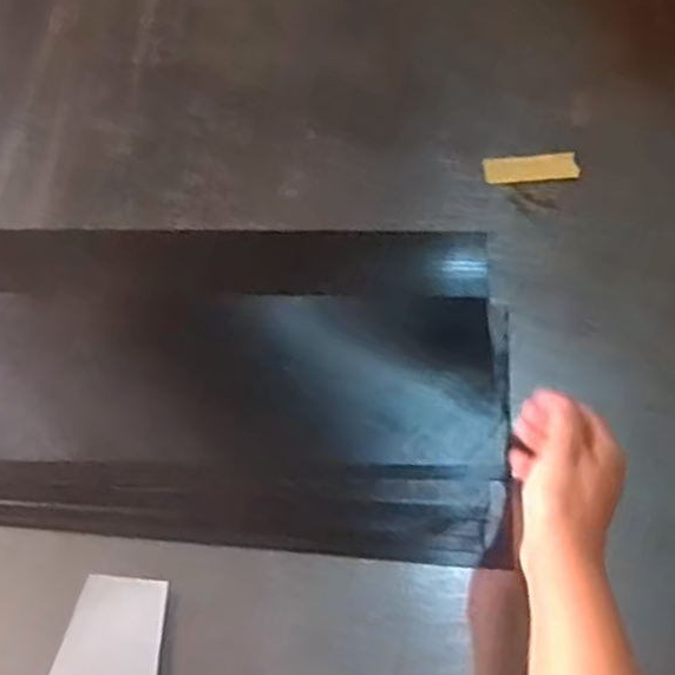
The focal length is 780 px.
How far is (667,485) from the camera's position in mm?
566

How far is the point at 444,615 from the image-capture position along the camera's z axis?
525 millimetres

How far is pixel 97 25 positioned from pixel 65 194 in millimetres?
202

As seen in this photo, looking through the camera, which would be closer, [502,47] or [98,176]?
[98,176]

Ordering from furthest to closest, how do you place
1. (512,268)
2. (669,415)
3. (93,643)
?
(512,268)
(669,415)
(93,643)

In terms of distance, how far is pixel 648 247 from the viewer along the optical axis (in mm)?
650

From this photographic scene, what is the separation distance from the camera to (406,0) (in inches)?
32.35

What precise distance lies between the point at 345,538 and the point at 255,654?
101mm

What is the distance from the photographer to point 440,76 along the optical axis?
2.538ft

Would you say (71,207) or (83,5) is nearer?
(71,207)

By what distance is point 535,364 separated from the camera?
0.615 m

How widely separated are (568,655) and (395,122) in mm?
499

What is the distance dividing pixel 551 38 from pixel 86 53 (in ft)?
1.478

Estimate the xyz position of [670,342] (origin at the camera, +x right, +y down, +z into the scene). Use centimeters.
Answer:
(26.0, 0.5, 60.9)

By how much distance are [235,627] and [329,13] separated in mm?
604

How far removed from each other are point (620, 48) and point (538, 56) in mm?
75

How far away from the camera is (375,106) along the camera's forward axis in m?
0.744

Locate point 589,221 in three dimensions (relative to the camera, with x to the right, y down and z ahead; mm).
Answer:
(215, -98, 671)

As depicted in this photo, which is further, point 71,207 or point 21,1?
point 21,1

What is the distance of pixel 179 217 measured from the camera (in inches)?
26.17

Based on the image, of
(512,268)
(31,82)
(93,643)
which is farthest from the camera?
(31,82)

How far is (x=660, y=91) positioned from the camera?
0.713 meters

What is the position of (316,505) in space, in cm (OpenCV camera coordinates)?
(-1.5, 12.4, 56.4)
